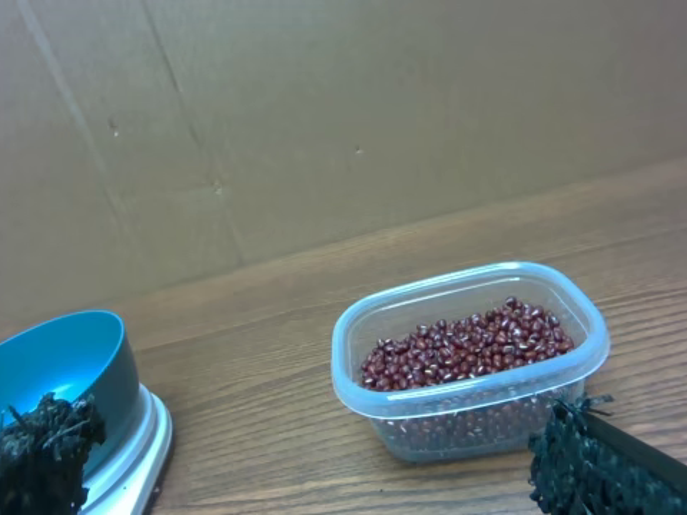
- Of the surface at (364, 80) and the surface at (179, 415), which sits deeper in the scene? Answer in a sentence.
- That would be the surface at (364, 80).
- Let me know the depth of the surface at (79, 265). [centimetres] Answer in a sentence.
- I'd say 65.6 cm.
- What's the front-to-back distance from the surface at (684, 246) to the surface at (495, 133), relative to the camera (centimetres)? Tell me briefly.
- 16.3 cm behind.
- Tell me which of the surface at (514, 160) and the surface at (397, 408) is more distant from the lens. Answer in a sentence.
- It's the surface at (514, 160).
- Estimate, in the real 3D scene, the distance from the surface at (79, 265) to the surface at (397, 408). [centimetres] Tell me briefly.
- Looks like 58.2 cm.
